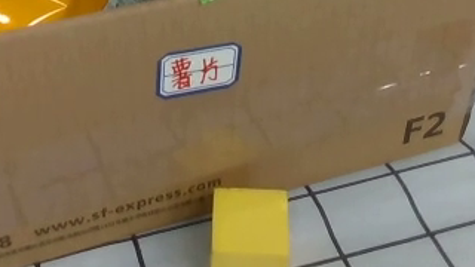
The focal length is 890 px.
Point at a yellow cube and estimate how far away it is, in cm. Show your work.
Location: (250, 217)
Edge pixels: (213, 241), (288, 241)
Apparent size = 288 - 213 = 75 px
Physical size ≈ 3.5 cm
Distance from the camera = focal length × physical size / apparent size = 890 × 3.5 / 75 = 41.5 cm
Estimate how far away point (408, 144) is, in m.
0.488
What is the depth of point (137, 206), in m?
0.435
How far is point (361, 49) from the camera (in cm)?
41.7
